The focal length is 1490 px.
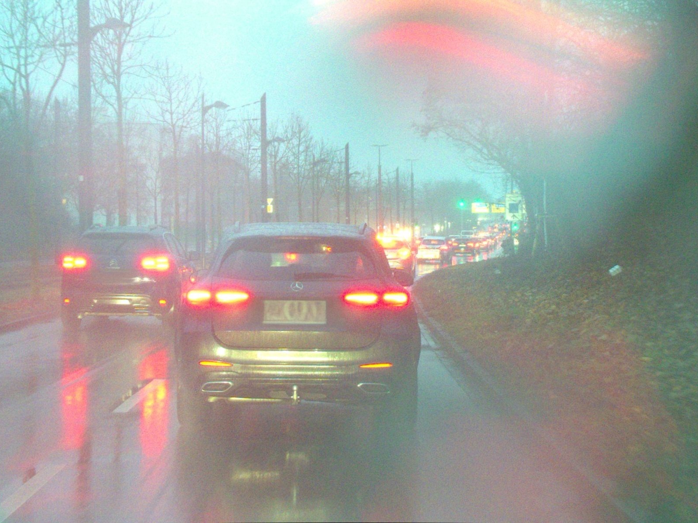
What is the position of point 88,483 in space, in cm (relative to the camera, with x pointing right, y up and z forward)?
(-177, -150, 1017)

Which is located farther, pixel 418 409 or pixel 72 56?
pixel 72 56

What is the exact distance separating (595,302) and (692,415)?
11.1m

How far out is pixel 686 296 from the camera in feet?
55.4

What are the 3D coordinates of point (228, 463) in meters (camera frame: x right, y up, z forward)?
(-0.84, -1.40, 10.38)

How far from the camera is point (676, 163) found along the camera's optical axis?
33078mm

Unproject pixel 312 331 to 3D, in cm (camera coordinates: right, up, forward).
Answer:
(-26, -49, 1051)

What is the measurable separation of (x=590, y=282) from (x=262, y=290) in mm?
11911

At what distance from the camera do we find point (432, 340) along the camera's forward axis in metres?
10.5

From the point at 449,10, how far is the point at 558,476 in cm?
3851

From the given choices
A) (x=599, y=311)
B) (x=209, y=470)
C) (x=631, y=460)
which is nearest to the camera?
(x=631, y=460)

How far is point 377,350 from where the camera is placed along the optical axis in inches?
415

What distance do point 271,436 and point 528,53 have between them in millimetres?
17660

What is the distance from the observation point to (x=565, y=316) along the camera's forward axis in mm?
21240

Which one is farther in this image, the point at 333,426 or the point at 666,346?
the point at 666,346

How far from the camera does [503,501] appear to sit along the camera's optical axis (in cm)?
1037

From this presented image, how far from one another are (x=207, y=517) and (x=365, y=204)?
2440 mm

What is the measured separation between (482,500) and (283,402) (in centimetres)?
154

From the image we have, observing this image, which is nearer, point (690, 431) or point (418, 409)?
point (690, 431)

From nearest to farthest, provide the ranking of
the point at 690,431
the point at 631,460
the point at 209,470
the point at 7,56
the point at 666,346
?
the point at 631,460, the point at 690,431, the point at 209,470, the point at 666,346, the point at 7,56

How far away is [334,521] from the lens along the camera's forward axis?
34.0 feet

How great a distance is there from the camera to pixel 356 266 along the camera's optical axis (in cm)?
1052

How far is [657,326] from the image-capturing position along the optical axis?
15.9m
